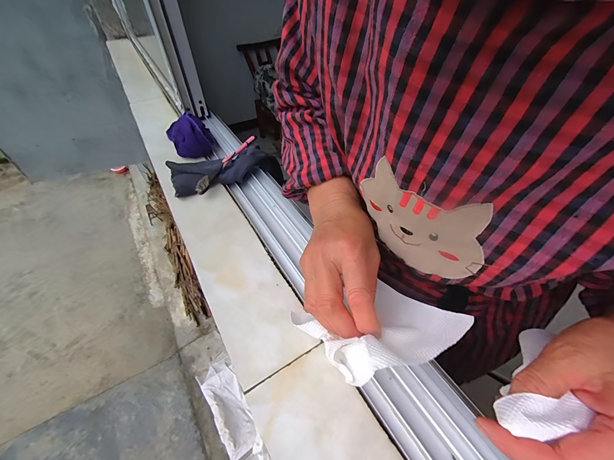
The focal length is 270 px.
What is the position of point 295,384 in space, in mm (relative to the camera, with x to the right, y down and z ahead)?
(-11, 147, 254)

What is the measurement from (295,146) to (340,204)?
0.106 m

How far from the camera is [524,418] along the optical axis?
6.31 inches

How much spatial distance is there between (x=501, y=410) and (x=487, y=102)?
19.1 centimetres

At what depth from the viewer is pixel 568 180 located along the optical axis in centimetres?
15.3

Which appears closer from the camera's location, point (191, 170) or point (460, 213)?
point (460, 213)

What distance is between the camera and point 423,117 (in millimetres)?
164

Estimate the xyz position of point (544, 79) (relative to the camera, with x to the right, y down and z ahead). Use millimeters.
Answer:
(119, -76, 133)

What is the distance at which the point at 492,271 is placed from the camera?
20.4cm

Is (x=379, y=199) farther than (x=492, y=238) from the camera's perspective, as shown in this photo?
Yes

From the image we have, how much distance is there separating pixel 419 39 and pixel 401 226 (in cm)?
13.9

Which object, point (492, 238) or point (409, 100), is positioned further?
point (492, 238)

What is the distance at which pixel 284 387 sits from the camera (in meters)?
0.252

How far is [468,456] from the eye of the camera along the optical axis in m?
0.217

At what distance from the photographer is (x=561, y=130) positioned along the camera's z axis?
0.140 m

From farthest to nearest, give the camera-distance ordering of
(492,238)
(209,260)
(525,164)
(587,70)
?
(209,260), (492,238), (525,164), (587,70)

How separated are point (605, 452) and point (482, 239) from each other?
0.125 m

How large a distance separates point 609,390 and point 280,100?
390 millimetres

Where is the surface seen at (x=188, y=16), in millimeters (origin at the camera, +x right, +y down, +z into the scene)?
(-240, -433, 538)

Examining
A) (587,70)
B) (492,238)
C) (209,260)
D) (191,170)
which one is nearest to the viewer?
(587,70)

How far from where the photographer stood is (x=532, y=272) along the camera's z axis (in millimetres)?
182

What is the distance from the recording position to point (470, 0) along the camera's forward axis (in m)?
0.124

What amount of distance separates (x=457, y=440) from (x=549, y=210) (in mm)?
199
